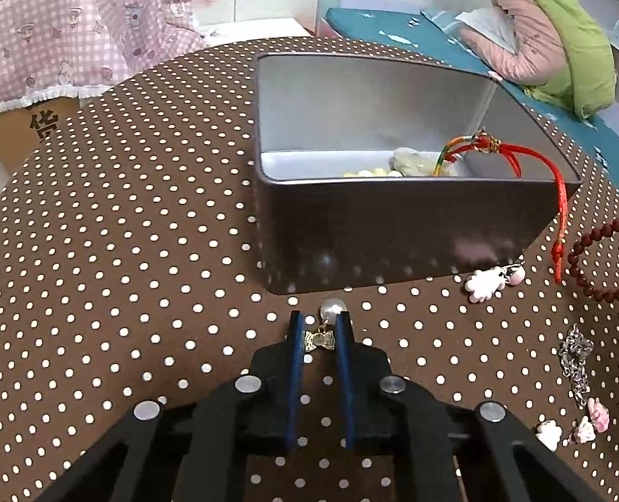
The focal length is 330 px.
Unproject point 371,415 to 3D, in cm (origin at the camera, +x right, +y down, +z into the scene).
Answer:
(1.4, 3.9, 6.9)

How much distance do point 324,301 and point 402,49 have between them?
1.077 ft

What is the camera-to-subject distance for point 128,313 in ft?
0.428

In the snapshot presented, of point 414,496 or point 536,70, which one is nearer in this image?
point 414,496

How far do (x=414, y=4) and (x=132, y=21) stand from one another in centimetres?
130.8

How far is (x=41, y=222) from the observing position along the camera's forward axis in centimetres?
15.2

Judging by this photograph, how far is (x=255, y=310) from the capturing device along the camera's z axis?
0.138 metres

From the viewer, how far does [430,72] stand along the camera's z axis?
152 mm

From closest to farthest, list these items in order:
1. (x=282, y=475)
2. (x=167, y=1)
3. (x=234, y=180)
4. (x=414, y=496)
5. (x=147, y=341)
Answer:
(x=414, y=496), (x=282, y=475), (x=147, y=341), (x=234, y=180), (x=167, y=1)

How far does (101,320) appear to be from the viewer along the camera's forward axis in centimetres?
12.7

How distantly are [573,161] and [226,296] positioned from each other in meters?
0.330

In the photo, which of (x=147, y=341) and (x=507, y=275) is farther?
(x=507, y=275)

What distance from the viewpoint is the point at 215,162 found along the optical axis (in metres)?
0.187

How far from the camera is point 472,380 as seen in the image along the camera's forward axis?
12.5cm

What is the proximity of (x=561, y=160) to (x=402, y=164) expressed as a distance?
3.67 inches

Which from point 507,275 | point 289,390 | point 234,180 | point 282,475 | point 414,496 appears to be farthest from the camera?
point 234,180

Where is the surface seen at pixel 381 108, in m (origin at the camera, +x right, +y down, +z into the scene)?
(0.041, -0.081, 0.170)

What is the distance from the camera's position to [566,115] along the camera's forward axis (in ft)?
3.019

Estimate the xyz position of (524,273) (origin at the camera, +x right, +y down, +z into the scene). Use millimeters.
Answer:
(114, 13, 148)

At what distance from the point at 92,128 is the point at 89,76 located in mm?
534

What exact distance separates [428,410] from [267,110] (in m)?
0.156

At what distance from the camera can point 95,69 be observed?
1.683 feet

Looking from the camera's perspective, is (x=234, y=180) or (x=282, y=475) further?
(x=234, y=180)
